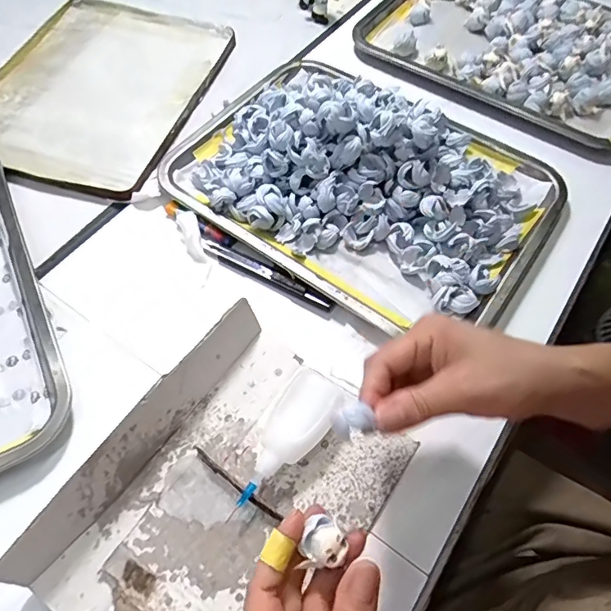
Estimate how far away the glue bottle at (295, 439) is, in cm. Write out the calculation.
Endpoints: (331, 382), (230, 514)
Physical size ≈ 12.2 cm
Size in the image = √((331 - 230)² + (514 - 382)²) = 166 px
Focal length ≈ 480 px
Depth = focal length · physical size / size in the image = 480 · 12.2 / 166 = 35.3 cm
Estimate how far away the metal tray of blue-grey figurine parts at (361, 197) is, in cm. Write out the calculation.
Endpoints: (198, 127), (505, 310)
Physical size ≈ 33.7 cm
Size in the image = √((505 - 198)² + (310 - 127)²) = 357 px
Depth = focal length · physical size / size in the image = 480 · 33.7 / 357 = 45.3 cm
